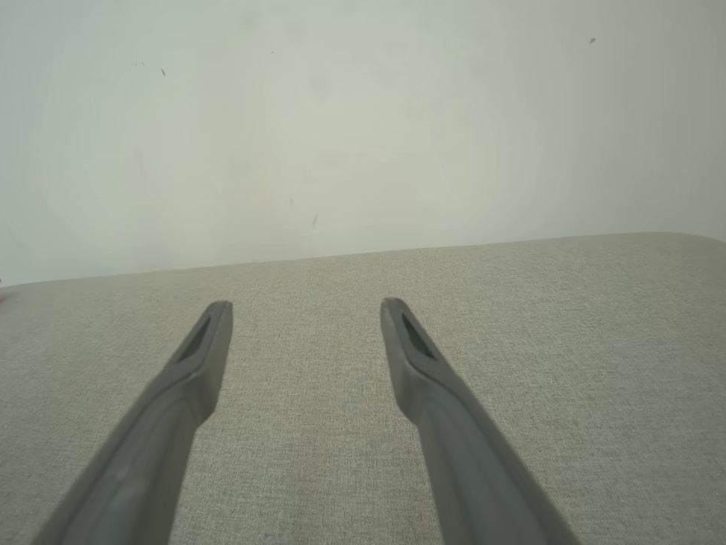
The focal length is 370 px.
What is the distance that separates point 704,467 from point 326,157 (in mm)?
519

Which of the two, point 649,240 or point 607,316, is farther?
point 649,240

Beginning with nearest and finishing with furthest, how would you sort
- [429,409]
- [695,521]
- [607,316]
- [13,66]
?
[429,409] → [695,521] → [607,316] → [13,66]

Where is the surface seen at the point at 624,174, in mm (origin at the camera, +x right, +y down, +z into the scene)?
(365, -137, 564)

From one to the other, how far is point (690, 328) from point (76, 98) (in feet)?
2.60

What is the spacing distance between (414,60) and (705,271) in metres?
0.40

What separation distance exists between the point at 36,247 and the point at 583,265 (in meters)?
0.88

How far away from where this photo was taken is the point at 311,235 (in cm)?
61.7

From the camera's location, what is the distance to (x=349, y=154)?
0.56m

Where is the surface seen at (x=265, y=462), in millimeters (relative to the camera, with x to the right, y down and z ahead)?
(-55, 107, 196)

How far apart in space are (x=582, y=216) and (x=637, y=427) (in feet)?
1.49

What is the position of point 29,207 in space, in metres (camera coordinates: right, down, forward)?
(-0.611, -0.124, 0.611)

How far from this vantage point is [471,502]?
0.195 ft

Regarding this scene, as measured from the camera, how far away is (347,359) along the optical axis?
0.27 metres

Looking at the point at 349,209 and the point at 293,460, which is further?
the point at 349,209

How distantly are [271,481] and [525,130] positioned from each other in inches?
21.43

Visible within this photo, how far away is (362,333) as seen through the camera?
0.961 feet

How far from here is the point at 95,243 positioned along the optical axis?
63.5 centimetres

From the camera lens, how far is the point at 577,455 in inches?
7.58

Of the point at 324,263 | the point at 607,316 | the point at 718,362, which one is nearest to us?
the point at 718,362

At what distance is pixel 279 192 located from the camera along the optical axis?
591mm

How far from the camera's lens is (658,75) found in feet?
1.69

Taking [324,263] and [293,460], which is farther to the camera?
[324,263]
